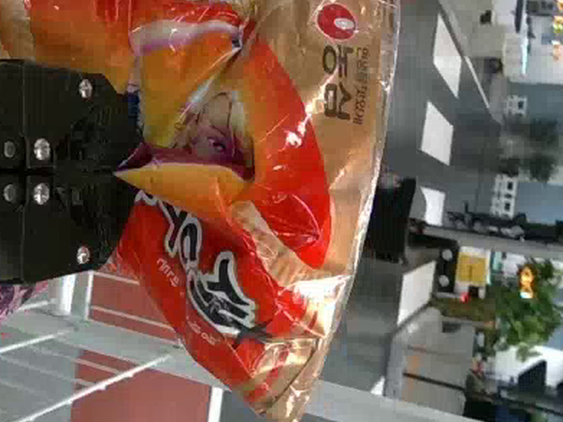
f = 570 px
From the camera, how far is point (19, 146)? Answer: 12.7 centimeters.
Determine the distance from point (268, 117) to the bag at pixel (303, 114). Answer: 0.9 centimeters.
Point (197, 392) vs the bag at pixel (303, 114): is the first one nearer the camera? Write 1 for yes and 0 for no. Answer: 0
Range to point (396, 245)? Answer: 411.9 centimeters.
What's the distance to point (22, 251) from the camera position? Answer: 13.2 centimeters.
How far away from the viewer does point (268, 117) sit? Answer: 14.0 centimeters.
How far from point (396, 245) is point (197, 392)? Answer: 204.2 centimeters.
